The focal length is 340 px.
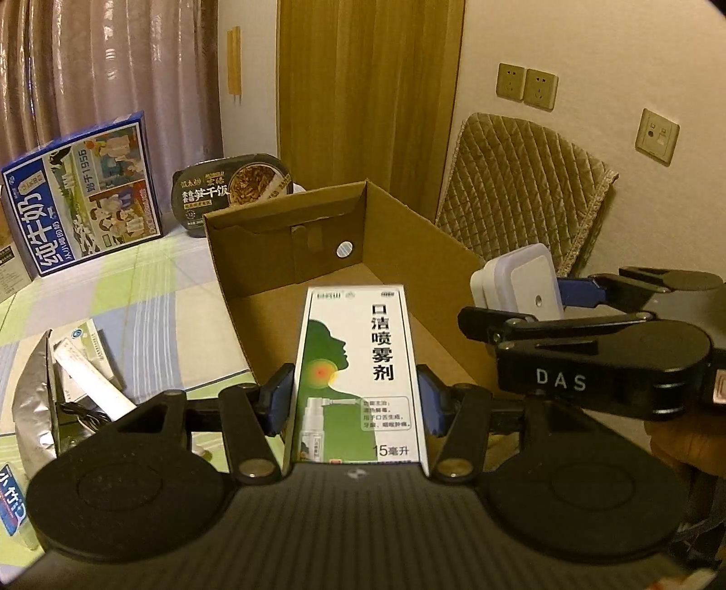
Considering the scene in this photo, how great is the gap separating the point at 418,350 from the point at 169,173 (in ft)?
4.496

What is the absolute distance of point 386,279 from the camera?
0.455 metres

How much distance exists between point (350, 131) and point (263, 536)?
0.801 m

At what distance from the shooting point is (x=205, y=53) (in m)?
1.021

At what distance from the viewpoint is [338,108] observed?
0.683 m

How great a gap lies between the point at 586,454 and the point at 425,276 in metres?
0.326

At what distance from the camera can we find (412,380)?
0.442ft

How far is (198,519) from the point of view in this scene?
1.69 inches

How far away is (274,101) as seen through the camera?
2.067 ft

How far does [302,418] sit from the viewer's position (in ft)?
0.411

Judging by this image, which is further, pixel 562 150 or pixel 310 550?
pixel 562 150

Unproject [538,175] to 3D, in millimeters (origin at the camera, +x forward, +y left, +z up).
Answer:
(631, -393, 246)

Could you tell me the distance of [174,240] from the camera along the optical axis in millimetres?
535

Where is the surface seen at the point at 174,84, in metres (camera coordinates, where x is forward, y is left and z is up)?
(1.033, 0.736, 0.823)

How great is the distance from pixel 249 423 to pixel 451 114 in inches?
38.66

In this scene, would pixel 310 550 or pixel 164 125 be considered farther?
pixel 164 125

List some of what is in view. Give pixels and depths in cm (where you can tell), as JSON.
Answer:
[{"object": "night light", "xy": [529, 283], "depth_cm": 17.6}, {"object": "quilted chair", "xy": [522, 181], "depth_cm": 67.3}, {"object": "silver pouch", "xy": [35, 412]}, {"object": "black meal tray", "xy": [231, 190], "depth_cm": 52.5}, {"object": "open cardboard box", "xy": [290, 236], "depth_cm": 40.9}, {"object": "blue milk carton", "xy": [84, 195], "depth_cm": 41.2}]

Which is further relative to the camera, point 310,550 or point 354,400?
point 354,400
